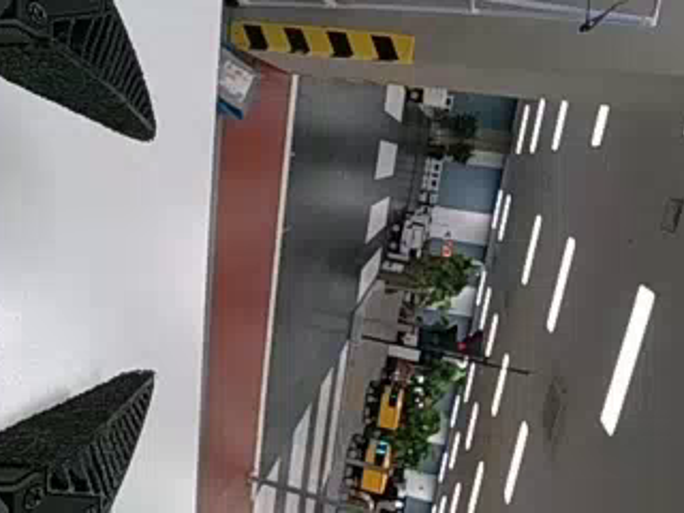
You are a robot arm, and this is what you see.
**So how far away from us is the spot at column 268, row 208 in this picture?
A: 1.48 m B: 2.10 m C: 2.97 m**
C

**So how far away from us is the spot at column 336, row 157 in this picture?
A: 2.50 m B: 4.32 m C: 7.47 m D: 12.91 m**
B

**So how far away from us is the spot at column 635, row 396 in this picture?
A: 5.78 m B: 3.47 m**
B

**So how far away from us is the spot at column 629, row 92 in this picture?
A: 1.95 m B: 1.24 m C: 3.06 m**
A

